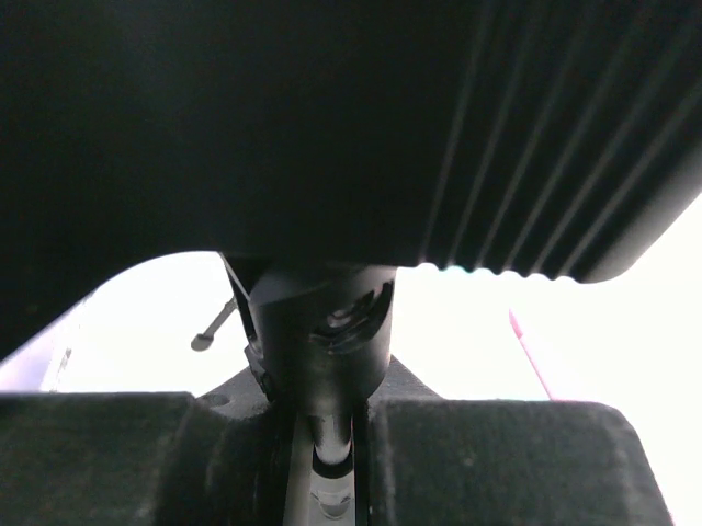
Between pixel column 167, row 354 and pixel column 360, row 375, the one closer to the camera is pixel column 360, row 375.
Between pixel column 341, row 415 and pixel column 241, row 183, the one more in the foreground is pixel column 241, row 183.
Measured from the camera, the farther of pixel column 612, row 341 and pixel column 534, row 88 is pixel column 612, row 341.
